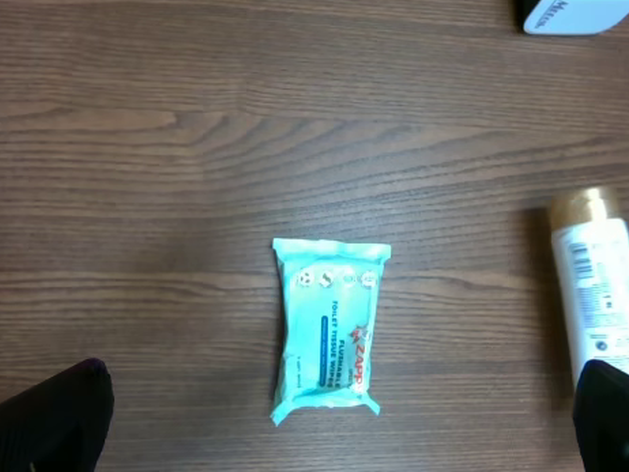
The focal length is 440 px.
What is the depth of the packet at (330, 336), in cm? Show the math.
Physical size ≈ 11.8 cm
Endpoints: (330, 407), (331, 241)
Apparent size = √((331 - 330)² + (407 - 241)²) = 166 px
Distance from the camera = focal length × physical size / apparent size = 440 × 11.8 / 166 = 31.3 cm
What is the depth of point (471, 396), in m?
0.352
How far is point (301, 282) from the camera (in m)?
0.316
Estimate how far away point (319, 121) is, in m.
0.354
